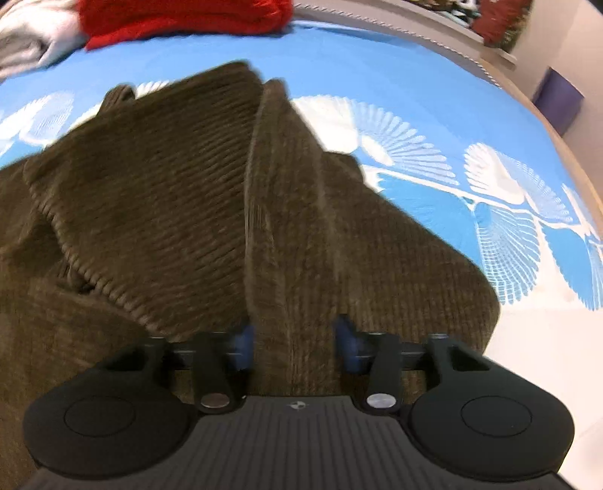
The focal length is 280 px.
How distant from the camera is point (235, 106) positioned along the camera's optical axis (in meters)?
0.175

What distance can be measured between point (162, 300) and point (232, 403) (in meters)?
0.108

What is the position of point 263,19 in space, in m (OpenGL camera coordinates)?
(-0.083, 0.548, -0.482)

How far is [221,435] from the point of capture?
46mm

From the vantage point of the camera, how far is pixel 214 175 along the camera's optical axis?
0.545ft

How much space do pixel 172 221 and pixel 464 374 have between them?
0.164 m

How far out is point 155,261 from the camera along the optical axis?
0.149m

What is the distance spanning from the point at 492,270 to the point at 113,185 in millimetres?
356

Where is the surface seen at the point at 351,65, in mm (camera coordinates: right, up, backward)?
(107, 382, -472)

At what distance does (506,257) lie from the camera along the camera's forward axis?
26.7 cm

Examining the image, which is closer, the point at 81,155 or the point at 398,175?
the point at 81,155

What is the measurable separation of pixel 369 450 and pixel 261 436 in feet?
0.069

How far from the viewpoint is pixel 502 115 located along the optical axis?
0.514 m

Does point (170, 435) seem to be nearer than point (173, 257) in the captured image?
Yes

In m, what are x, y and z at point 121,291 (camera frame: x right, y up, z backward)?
(-0.102, -0.022, -0.138)

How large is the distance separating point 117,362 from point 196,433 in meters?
0.044

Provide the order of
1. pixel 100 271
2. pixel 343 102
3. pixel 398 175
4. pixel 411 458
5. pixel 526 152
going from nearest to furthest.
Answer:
pixel 411 458, pixel 100 271, pixel 398 175, pixel 343 102, pixel 526 152

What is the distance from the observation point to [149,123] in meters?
0.158

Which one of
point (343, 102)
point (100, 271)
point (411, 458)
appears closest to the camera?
point (411, 458)

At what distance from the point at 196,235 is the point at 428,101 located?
0.502 metres

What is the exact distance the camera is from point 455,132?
1.293ft

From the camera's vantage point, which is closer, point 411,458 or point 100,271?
point 411,458

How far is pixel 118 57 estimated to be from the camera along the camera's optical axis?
424 mm
